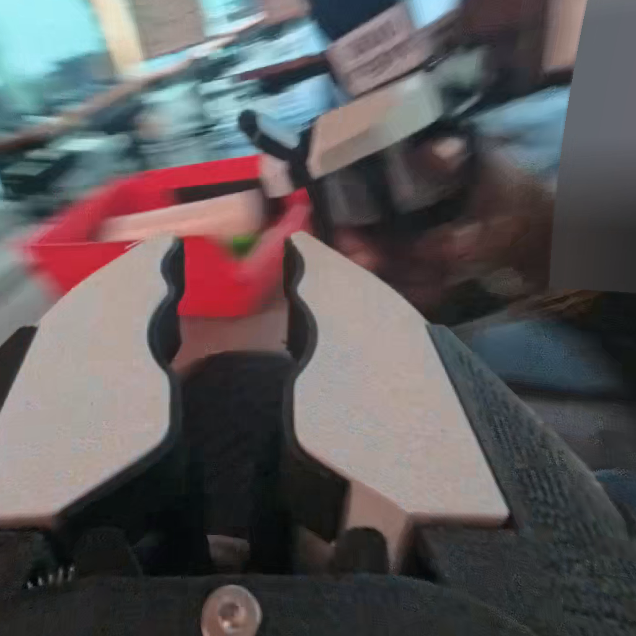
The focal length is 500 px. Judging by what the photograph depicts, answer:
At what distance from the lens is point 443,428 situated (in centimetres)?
7.9

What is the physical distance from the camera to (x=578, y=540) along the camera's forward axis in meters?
0.069

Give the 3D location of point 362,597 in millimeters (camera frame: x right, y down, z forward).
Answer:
(4, 28, 55)

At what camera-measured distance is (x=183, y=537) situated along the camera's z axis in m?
0.289

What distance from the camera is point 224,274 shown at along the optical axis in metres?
0.453

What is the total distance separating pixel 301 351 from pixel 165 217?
52.7 centimetres

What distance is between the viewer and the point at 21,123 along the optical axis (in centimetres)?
243.2

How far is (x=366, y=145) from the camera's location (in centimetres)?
13.9

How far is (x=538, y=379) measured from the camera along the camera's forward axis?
1.467 ft

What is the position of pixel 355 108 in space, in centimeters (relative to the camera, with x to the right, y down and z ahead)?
(1.0, -6.4, 14.9)

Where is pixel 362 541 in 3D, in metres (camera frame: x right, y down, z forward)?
(0.004, 0.026, 0.063)

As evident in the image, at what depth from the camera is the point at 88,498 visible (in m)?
0.062

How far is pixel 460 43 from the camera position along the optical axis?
1.809m
